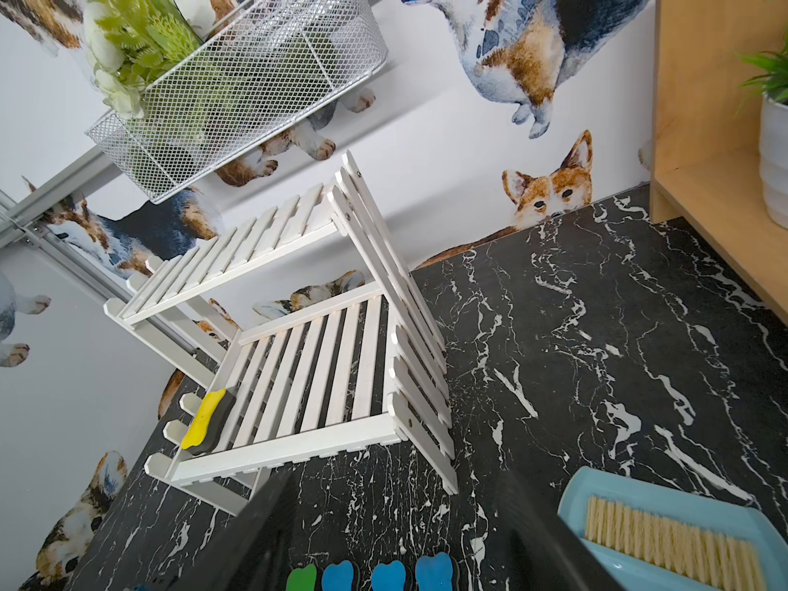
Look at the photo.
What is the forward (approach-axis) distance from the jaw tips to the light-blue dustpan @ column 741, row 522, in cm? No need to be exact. 10 centimetres
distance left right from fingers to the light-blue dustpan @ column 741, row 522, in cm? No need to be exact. right 26 centimetres
